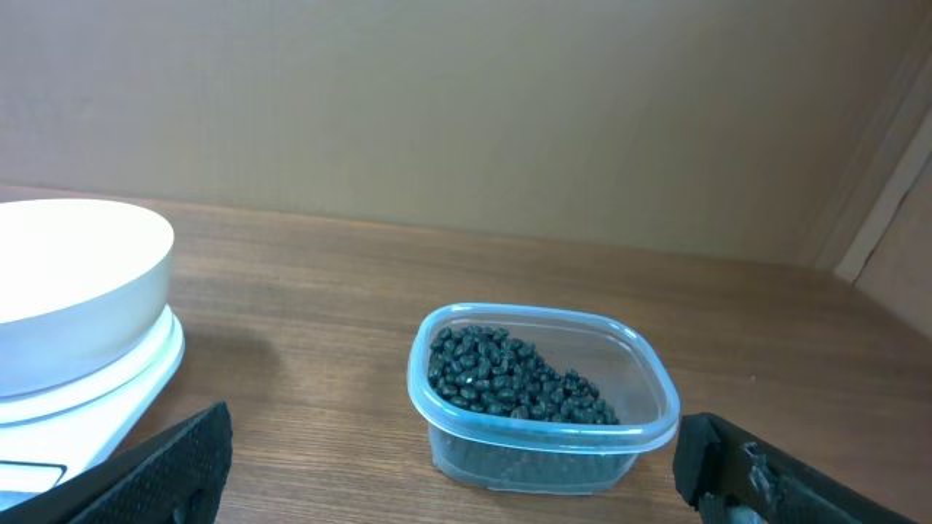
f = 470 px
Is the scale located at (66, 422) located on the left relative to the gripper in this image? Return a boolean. True
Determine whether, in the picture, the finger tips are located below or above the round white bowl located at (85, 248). Below.
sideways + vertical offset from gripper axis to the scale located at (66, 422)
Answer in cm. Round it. Left by 23cm; down by 13cm.
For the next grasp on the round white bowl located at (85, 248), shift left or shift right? Left.
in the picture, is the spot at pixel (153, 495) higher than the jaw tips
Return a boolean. False.
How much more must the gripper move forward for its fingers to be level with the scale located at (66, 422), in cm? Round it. Around 13cm.
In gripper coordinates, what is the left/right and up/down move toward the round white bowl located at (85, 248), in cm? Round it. Left by 29cm; down by 7cm.
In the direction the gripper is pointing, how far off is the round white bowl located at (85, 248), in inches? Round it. Around 10in.
